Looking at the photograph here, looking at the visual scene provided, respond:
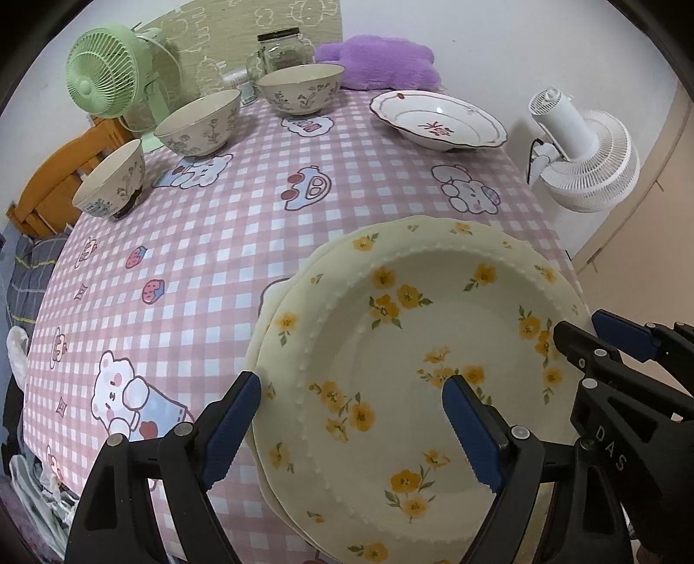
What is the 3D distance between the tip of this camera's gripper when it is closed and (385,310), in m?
0.042

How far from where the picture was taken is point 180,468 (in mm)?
52

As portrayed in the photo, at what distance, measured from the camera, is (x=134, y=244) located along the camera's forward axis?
222 millimetres

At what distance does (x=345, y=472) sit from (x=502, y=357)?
0.364ft

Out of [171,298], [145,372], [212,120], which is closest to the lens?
[145,372]

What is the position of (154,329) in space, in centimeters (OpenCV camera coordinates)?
(-16.1, 2.1, 17.7)

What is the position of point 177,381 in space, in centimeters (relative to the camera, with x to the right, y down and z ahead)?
(-12.5, 5.7, 15.8)

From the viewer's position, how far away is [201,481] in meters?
0.054

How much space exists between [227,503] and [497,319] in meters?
0.208

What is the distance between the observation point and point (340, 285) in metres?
0.139

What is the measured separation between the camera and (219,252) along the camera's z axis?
0.206 meters

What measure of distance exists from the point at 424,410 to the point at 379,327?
5.3cm

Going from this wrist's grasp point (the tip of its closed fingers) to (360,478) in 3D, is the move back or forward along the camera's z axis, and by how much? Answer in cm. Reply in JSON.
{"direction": "back", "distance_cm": 2.1}

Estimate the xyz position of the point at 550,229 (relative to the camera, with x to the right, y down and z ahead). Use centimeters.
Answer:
(20.5, -7.5, 20.8)

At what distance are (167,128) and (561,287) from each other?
461 millimetres

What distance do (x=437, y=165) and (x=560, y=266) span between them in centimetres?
16.4

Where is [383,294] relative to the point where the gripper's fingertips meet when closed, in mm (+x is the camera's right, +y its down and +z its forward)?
(19, -40, 19)

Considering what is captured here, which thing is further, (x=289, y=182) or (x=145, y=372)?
(x=289, y=182)

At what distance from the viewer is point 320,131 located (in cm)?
29.1

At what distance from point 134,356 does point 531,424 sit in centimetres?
29.0

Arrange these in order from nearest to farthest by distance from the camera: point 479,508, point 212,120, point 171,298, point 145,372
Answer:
point 479,508 < point 145,372 < point 171,298 < point 212,120

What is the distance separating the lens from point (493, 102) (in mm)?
432

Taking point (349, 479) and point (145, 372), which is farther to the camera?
point (145, 372)

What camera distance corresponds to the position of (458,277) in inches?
5.94

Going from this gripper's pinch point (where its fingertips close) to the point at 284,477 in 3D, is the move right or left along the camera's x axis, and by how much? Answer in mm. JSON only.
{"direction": "left", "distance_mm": 29}

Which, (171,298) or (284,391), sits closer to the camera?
(284,391)

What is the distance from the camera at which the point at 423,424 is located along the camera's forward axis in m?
0.130
